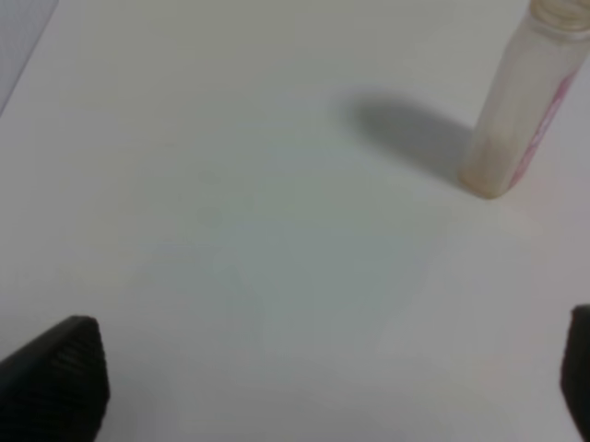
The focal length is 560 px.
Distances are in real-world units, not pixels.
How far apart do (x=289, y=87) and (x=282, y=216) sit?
13.5cm

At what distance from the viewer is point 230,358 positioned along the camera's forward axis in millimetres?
317

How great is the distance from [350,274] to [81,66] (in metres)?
0.29

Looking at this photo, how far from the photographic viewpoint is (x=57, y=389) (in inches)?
4.11

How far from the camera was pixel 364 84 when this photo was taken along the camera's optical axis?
468 mm

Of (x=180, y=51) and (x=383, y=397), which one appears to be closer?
(x=383, y=397)

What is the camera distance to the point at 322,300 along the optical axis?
1.121 feet

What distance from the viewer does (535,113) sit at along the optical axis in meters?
0.33

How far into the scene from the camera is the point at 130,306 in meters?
0.34

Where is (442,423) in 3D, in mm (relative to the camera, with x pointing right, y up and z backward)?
(76, -105, -299)

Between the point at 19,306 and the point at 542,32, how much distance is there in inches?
12.88

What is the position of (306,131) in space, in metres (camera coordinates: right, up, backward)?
(0.005, 0.072, -0.432)

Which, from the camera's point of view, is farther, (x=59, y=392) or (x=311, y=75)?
(x=311, y=75)

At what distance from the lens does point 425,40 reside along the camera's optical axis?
1.670ft

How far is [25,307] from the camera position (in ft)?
1.09

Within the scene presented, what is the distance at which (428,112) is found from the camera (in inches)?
17.67

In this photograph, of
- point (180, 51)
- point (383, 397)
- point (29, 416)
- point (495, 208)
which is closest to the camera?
point (29, 416)

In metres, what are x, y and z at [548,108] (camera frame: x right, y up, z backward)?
(0.144, 0.068, -0.328)

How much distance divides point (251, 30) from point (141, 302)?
0.937 ft

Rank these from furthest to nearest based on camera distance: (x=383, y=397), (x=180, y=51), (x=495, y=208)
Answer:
1. (x=180, y=51)
2. (x=495, y=208)
3. (x=383, y=397)

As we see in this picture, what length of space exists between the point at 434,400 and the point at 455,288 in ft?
0.25

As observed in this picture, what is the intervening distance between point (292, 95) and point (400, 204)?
0.447 feet
